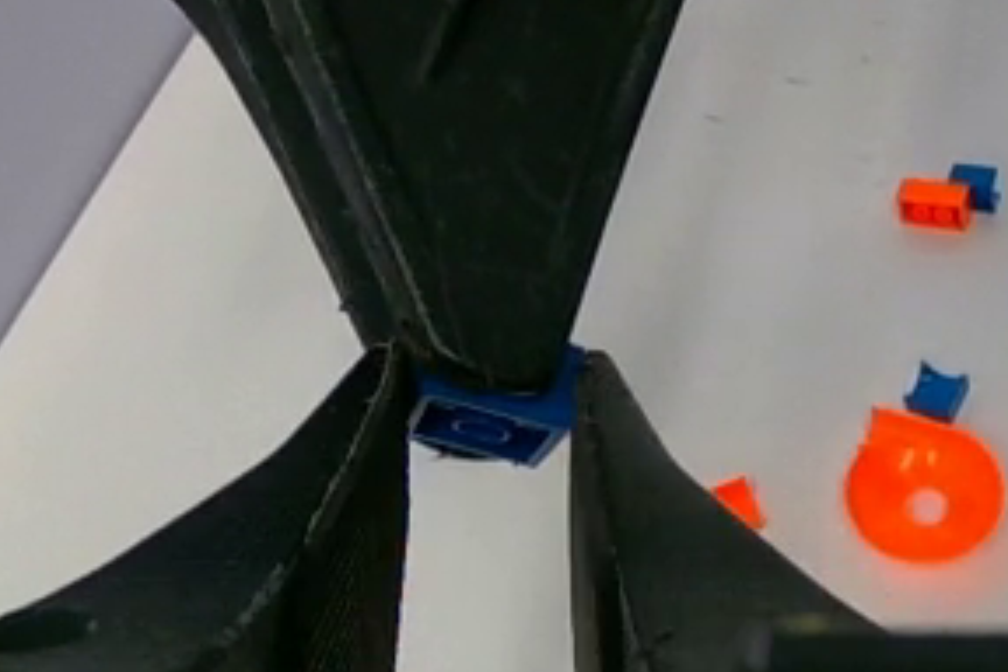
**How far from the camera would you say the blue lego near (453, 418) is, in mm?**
122

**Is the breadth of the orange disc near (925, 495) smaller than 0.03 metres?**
No.

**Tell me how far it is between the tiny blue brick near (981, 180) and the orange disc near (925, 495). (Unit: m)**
0.127

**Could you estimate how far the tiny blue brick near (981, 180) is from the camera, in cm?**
48.7

